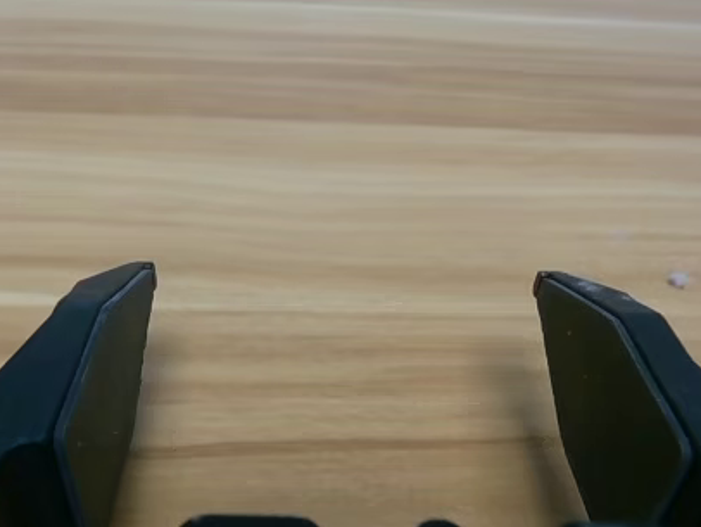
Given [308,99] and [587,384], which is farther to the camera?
[308,99]

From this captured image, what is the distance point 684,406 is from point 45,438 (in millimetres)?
74

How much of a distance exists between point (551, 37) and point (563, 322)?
12.5 cm

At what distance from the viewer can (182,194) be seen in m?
0.155

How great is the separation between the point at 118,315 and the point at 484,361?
0.076 metres

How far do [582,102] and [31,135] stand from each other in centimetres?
14.5

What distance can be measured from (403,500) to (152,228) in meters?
0.077

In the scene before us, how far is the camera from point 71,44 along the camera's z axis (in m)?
0.181

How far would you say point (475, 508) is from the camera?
123 mm

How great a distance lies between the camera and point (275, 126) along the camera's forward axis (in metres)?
0.172

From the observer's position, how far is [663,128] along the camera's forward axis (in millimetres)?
190

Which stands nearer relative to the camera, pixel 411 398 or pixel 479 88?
pixel 411 398

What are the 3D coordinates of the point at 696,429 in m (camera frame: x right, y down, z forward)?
(0.039, 0.019, 0.080)

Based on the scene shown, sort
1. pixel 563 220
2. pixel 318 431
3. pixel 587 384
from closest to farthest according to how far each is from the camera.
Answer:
pixel 587 384, pixel 318 431, pixel 563 220

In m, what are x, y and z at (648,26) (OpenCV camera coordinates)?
(0.092, -0.074, 0.219)

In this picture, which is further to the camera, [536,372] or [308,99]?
[308,99]

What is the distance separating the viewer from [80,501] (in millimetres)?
79

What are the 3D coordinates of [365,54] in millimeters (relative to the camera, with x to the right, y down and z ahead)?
(4, -59, 193)

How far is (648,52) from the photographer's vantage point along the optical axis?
21.1 cm

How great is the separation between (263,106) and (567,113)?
0.082 meters

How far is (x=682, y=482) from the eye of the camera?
0.080 m

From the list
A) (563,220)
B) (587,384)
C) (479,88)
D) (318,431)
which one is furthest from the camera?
(479,88)

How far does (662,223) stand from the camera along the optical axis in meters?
0.169
